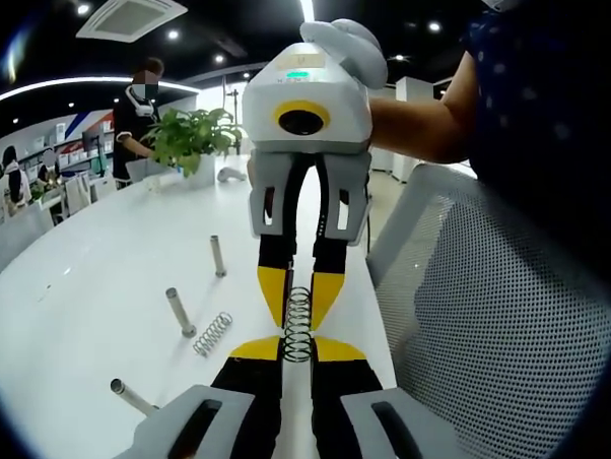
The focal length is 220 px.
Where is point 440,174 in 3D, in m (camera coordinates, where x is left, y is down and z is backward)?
(-0.168, -0.070, -0.222)

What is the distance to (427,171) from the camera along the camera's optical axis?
24.0 cm

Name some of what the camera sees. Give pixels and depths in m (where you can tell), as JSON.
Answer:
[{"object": "mesh chair", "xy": [488, 322]}, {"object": "spring", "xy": [297, 322], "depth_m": 0.146}, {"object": "plant", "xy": [189, 138], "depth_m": 0.622}]

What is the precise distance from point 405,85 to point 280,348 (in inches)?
197.15

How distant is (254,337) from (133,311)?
0.166m

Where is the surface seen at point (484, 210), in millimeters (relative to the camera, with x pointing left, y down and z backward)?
(-181, -21, -160)

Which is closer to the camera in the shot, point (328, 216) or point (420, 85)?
point (328, 216)

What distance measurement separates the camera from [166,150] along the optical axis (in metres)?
0.607

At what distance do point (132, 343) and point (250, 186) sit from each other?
644 mm

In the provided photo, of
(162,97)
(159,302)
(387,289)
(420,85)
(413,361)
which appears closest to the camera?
(413,361)

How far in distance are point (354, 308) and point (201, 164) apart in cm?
72.8

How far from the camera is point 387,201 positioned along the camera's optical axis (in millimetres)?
3170

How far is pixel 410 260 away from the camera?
24.8cm

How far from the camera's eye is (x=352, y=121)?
98 millimetres

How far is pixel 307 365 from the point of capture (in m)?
0.161

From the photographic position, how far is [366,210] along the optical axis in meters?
0.138

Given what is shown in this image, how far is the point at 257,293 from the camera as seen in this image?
244 millimetres

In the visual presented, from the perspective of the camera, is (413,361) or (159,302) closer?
(413,361)
